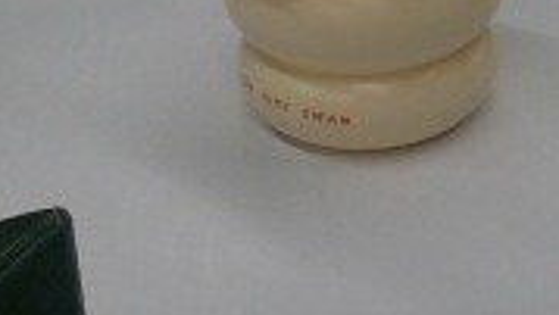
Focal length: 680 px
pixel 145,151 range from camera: 272 mm
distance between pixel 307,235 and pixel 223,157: 57 mm
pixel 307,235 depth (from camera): 222 mm
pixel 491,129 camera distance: 257 mm
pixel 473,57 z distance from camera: 243 mm
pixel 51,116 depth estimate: 300 mm
